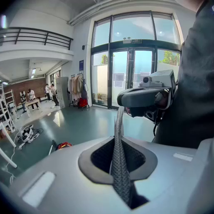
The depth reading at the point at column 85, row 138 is 1.3 m.
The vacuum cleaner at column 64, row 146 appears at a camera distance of 0.7 m.
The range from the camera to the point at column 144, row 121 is 1.8 m.
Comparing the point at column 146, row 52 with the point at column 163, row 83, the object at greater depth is the point at column 146, row 52.
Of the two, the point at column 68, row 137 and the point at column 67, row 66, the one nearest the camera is the point at column 68, row 137.
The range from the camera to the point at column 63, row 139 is 1.2 m.
